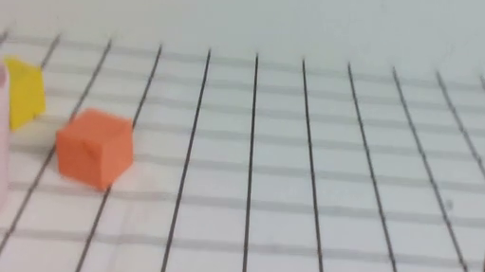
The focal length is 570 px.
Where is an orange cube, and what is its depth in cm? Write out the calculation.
Position in the image: (96, 141)
Edges: (56, 136), (132, 160)
Size in the image = sqrt((132 - 56)**2 + (160 - 136)**2) = 80 px
Physical size ~ 5.1 cm
Depth = focal length * physical size / size in the image = 570 * 5.1 / 80 = 36.3 cm
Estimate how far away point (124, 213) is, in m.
0.360
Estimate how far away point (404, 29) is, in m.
0.559
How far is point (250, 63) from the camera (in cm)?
53.9
